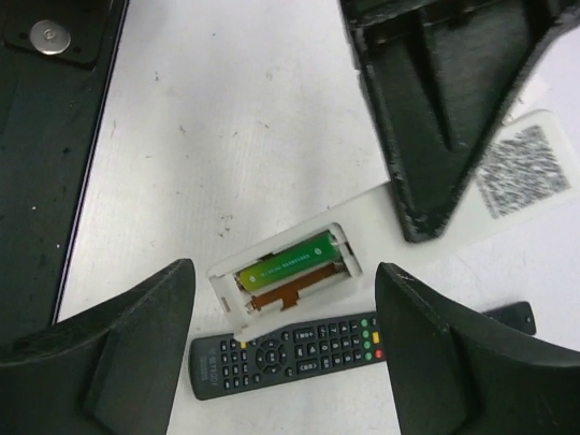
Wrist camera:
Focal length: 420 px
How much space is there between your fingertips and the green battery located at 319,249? 0.024 m away.
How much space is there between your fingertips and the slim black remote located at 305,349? 0.231 m away.
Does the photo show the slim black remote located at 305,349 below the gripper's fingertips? Yes.
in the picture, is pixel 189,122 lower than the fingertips No.
